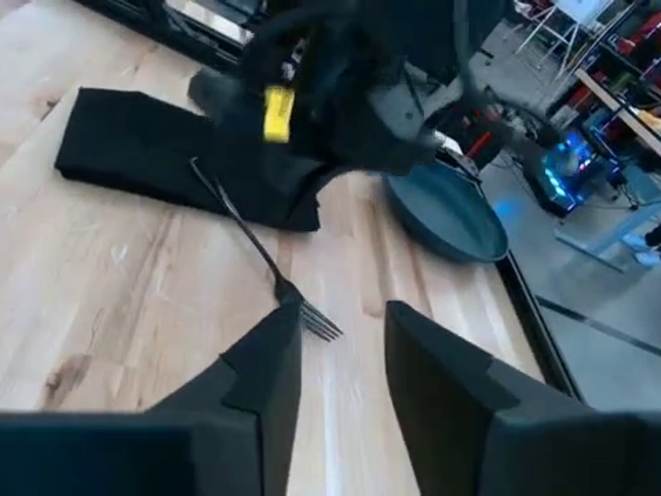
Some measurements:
estimated depth of the point at 579,132 (centimeters) ... 310.4
larger camera distance the point at 486,266 or the point at 532,470 ... point at 486,266
the point at 603,42 to the point at 287,339 depth separation (centimeters) ... 300.7
spatial distance the point at 486,266 to the point at 532,470 (centimeters) ... 56.9
measured depth of the point at 233,323 (centimeters) ... 32.6
